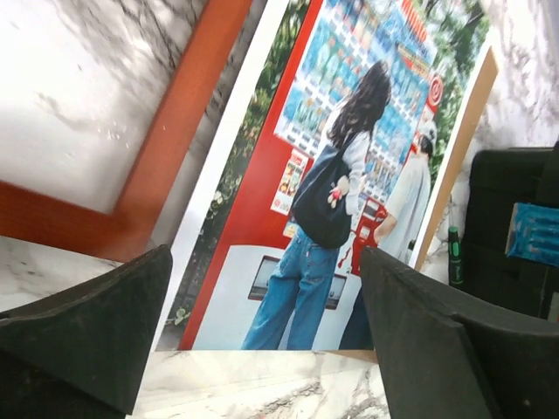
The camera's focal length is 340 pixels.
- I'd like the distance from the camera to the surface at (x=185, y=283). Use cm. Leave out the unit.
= 11.0
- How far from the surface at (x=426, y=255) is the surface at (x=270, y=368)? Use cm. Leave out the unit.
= 25.0
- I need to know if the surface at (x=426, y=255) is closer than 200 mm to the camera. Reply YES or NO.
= NO.
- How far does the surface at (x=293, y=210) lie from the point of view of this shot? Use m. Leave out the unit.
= 0.248
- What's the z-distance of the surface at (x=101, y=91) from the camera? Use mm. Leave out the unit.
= 160
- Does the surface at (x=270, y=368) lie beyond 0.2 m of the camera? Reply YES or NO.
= YES.
